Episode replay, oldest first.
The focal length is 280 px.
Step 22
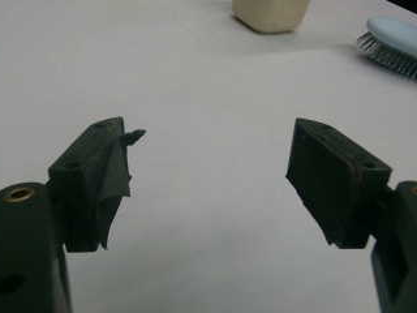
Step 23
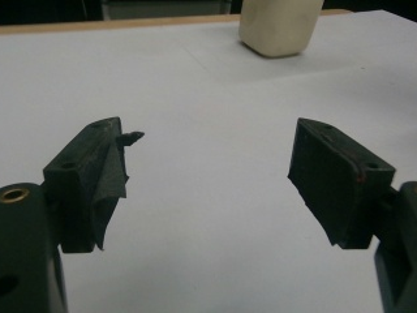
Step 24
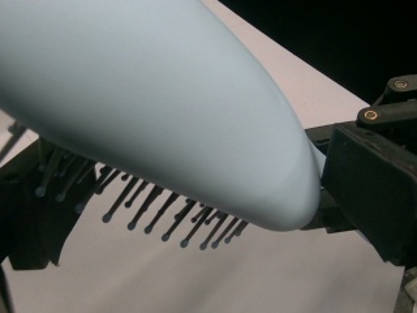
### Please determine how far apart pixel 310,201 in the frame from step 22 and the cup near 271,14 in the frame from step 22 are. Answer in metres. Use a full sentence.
The segment joining pixel 310,201 in the frame from step 22 and the cup near 271,14 in the frame from step 22 has a length of 0.320 m.

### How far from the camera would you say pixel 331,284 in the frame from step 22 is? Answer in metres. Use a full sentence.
Pixel 331,284 in the frame from step 22 has a depth from the camera of 0.147 m.

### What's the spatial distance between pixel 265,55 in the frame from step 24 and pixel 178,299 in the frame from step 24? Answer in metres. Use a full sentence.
The distance of pixel 265,55 in the frame from step 24 from pixel 178,299 in the frame from step 24 is about 0.365 m.

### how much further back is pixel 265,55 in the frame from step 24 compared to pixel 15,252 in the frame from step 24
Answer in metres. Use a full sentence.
Pixel 265,55 in the frame from step 24 is more remote from the camera than pixel 15,252 in the frame from step 24 by 0.360 m.

